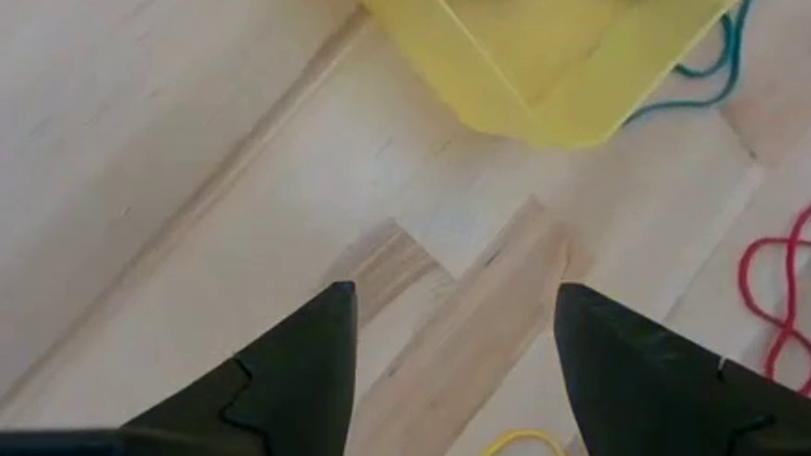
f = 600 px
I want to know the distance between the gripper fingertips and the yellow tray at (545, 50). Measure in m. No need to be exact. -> About 0.17 metres
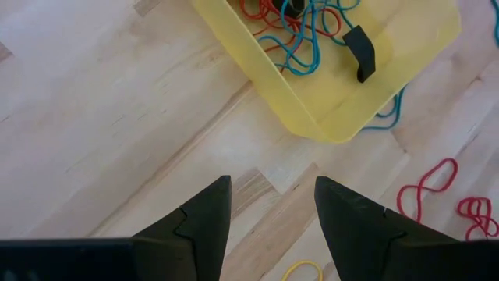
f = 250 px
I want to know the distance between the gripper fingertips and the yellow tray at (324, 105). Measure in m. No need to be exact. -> About 0.18 metres
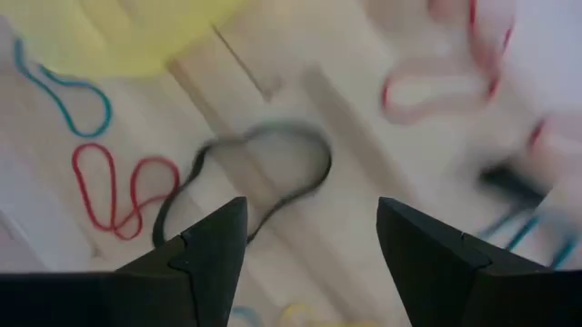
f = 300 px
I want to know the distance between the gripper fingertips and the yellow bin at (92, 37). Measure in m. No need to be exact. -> About 0.22 metres
